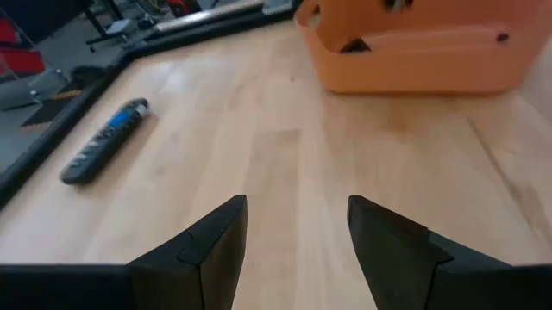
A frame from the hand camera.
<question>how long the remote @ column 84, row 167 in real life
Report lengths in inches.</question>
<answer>About 5.3 inches.</answer>
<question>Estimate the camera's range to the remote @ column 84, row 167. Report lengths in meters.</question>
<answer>About 0.296 meters.</answer>
